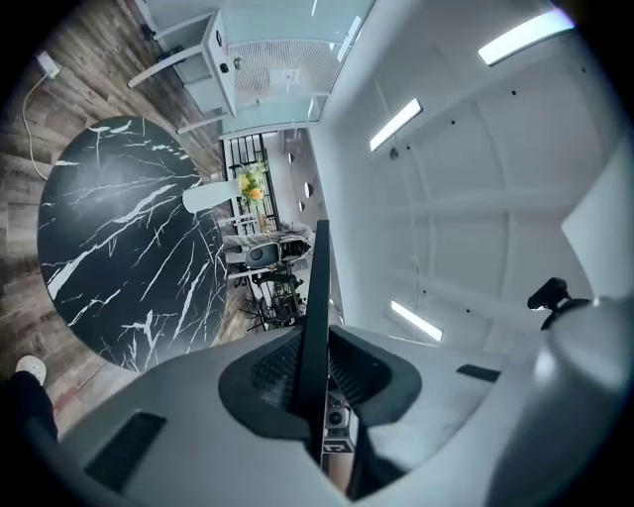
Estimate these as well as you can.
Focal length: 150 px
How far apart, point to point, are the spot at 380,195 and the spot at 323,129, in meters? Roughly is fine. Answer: 2.29
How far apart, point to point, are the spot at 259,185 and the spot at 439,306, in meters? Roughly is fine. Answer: 3.69
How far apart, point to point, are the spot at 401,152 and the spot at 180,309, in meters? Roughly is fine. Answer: 3.95
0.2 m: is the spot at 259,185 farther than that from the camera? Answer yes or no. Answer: yes
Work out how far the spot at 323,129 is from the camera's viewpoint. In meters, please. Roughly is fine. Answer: 3.18
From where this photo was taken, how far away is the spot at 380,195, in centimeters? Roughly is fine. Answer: 366
